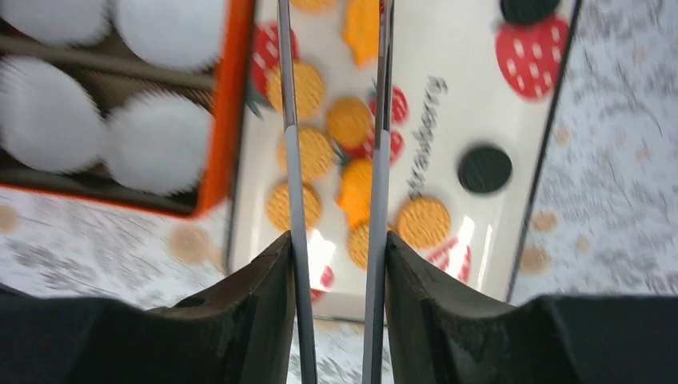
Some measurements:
In this wrist-cam shot, is the orange box at 36,182 on the left or the right side of the fingers?
Confirmed: left.
Would you say the white strawberry-print tray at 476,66 is left or right of the gripper?
Right, no doubt.
Could you estimate how far the cookie at 422,222 is from the fingertips of the gripper?
My estimate: 17.7 cm.
